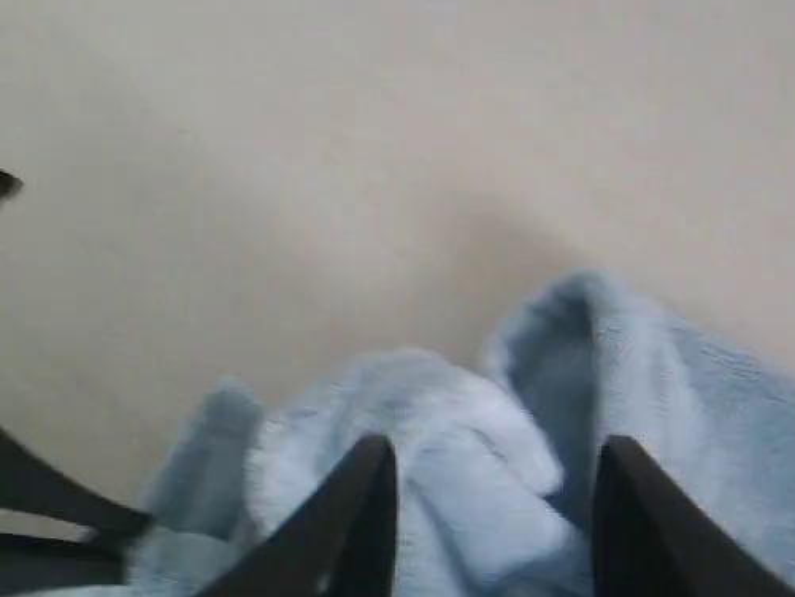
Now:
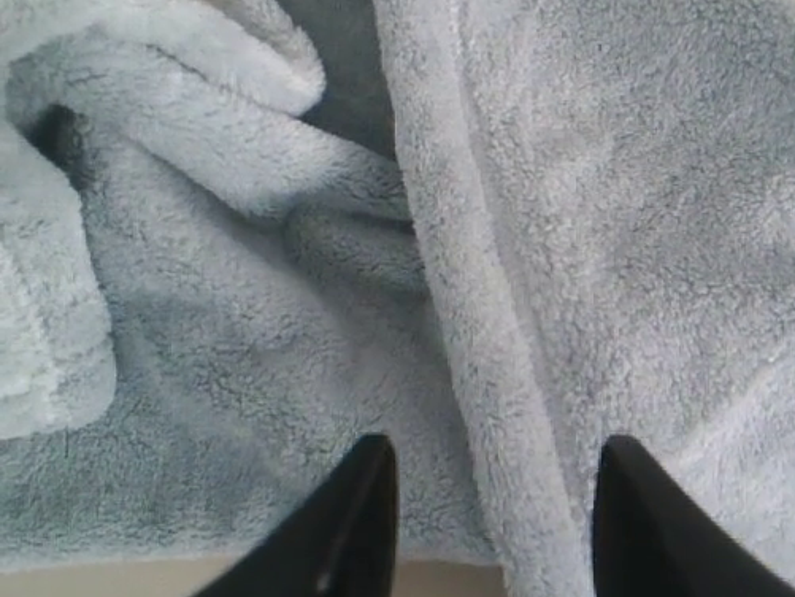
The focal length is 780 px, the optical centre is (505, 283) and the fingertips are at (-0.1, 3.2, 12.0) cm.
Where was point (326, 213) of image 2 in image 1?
[533, 583]
